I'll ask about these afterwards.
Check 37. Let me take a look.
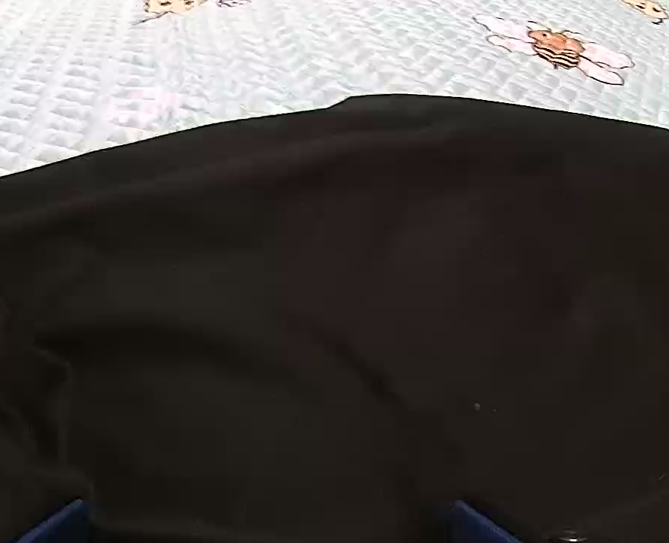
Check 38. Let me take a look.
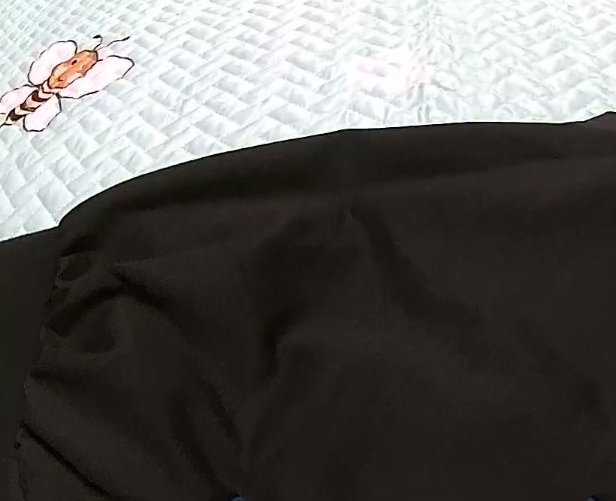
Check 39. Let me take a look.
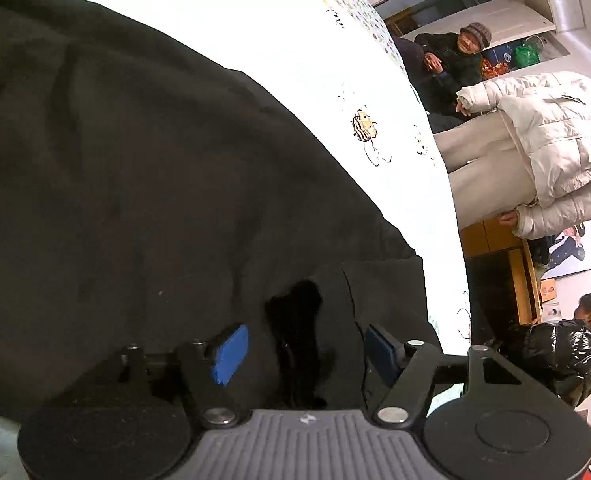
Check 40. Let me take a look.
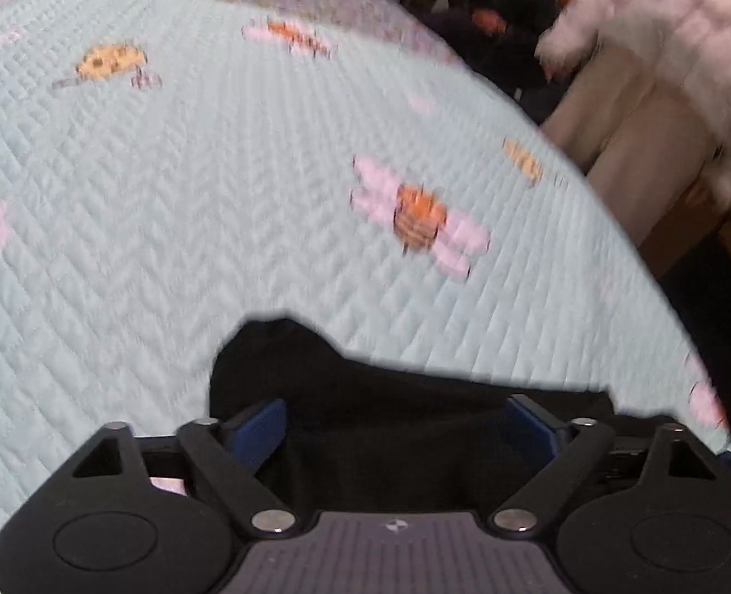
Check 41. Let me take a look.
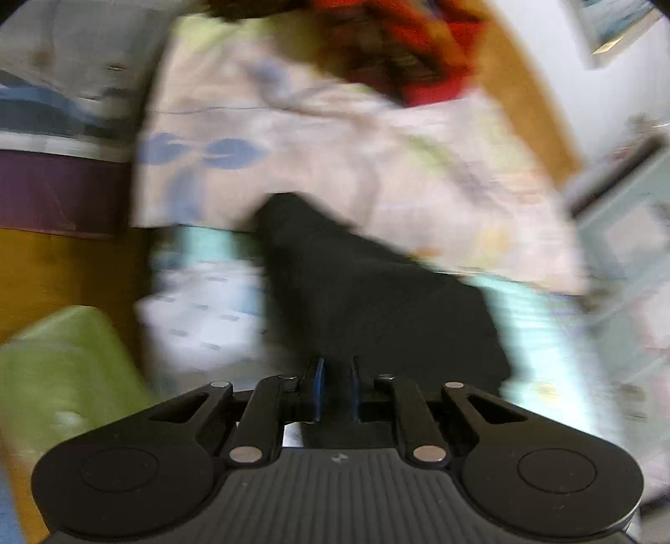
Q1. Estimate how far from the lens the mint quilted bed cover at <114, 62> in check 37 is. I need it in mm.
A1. Approximately 402 mm.

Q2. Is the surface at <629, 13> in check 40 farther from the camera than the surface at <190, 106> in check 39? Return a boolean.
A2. True

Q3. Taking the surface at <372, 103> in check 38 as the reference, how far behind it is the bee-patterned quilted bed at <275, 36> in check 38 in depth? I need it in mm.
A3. Approximately 76 mm.

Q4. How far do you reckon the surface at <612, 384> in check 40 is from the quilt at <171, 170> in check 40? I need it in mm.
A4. Approximately 397 mm.

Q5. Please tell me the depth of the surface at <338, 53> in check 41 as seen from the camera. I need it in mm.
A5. Approximately 332 mm.

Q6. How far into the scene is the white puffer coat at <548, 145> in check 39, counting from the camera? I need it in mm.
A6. Approximately 576 mm.

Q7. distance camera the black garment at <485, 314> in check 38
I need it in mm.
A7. Approximately 193 mm.

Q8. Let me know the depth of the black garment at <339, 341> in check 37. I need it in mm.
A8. Approximately 186 mm.

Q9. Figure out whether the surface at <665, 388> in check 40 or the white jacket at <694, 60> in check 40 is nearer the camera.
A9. The surface at <665, 388> in check 40.

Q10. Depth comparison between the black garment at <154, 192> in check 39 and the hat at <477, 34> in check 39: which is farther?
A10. The hat.

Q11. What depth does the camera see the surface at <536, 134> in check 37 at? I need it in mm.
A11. Approximately 283 mm.

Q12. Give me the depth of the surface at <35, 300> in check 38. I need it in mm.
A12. Approximately 192 mm.

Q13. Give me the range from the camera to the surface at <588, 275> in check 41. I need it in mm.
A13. Approximately 2009 mm.

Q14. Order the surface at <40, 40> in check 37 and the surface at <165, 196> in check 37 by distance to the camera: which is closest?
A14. The surface at <165, 196> in check 37.

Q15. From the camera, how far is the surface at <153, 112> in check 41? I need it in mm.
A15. Approximately 241 mm.

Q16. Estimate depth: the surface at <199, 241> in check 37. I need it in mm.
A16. Approximately 211 mm.

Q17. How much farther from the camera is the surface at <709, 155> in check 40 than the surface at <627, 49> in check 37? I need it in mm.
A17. 96 mm.

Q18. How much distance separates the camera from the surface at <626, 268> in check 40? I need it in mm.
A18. Approximately 506 mm.

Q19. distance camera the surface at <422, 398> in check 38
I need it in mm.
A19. Approximately 175 mm.

